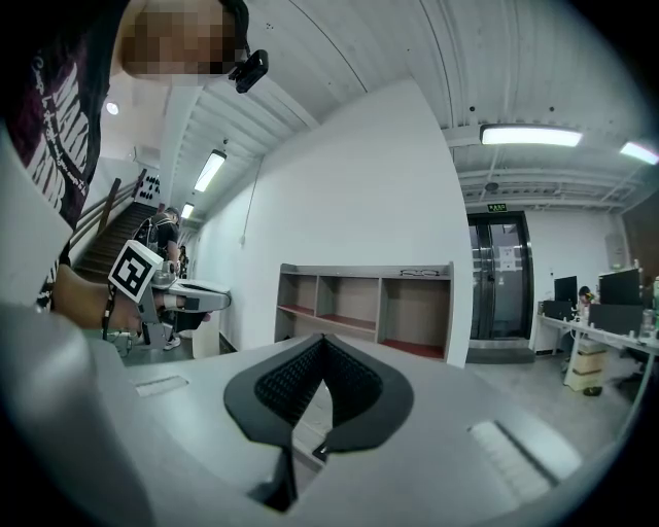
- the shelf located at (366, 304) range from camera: 71 cm.
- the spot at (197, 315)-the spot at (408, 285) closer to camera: The spot at (197, 315).
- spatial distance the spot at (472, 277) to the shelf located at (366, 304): 47 cm.
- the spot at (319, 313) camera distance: 74 cm.
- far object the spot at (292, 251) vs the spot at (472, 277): The spot at (292, 251).
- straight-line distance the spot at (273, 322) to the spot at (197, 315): 99 cm.
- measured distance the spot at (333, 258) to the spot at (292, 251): 36 cm.
